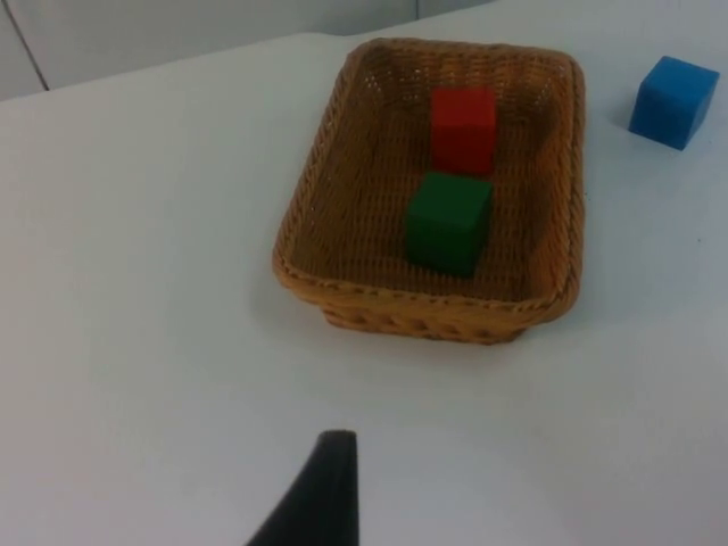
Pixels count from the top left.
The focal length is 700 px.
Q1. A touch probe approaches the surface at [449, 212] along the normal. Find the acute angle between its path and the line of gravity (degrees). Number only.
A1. 2

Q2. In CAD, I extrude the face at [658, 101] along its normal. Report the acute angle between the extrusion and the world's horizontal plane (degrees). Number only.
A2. 0

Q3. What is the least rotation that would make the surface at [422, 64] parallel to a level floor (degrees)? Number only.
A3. 74

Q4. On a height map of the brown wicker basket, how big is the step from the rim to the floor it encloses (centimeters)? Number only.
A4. 6

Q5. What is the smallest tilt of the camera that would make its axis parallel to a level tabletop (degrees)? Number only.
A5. 49

